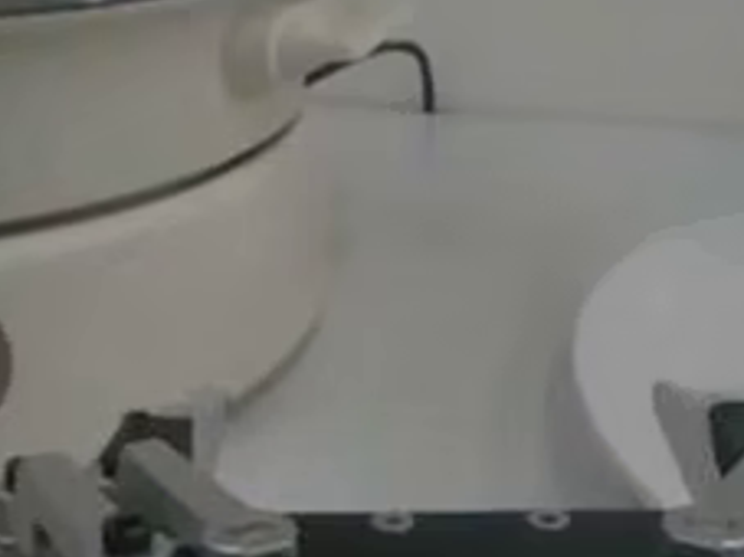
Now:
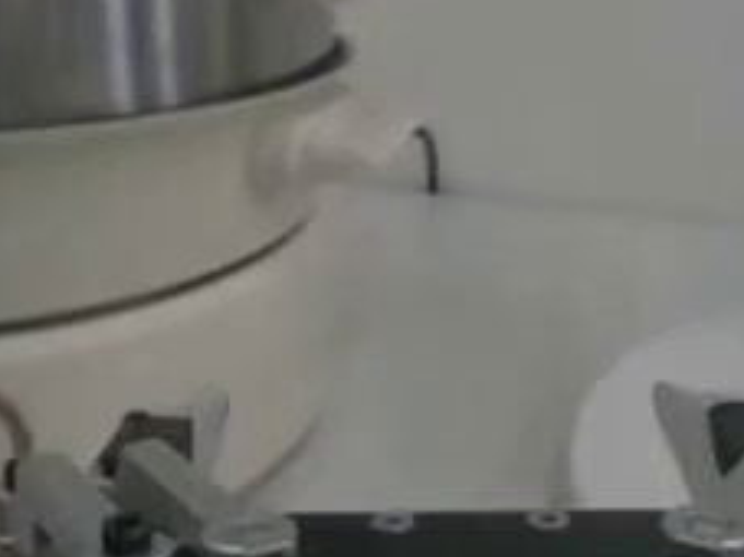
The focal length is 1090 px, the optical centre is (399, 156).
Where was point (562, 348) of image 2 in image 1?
[560, 258]
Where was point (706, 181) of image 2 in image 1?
[702, 94]
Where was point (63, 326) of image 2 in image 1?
[41, 230]
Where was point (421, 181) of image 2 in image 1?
[416, 103]
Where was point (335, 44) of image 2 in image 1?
out of view
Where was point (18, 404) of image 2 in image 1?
out of view
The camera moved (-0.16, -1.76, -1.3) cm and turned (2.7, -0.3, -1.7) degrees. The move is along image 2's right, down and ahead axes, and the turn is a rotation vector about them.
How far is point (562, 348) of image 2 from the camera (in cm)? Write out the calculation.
In image 1: (560, 258)
Lens distortion: small
Corrected for the turn = (560, 258) rotated by (-2.7, 0.3, 1.7) degrees = (563, 315)
Disparity in y = 315 - 348 = -33 px
Pixels from centre = 315 - 156 = 159 px
Depth = (focal length × move down - pixels from centre × move ahead) / disparity = (1090 × (-1.76) - 159 × (-1.3)) / (-33) = (-1918.4 - (-206.7)) / (-33) = -1711.7 / (-33) = 51.9 cm
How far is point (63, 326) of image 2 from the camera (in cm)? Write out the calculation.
In image 1: (41, 230)
Lens distortion: small
Corrected for the turn = (41, 230) rotated by (-2.7, 0.3, 1.7) degrees = (43, 271)
Disparity in y = 271 - 326 = -55 px
Pixels from centre = 271 - 156 = 115 px
Depth = (focal length × move down - pixels from centre × move ahead) / disparity = (1090 × (-1.76) - 115 × (-1.3)) / (-55) = (-1918.4 - (-149.5)) / (-55) = -1768.9 / (-55) = 32.2 cm
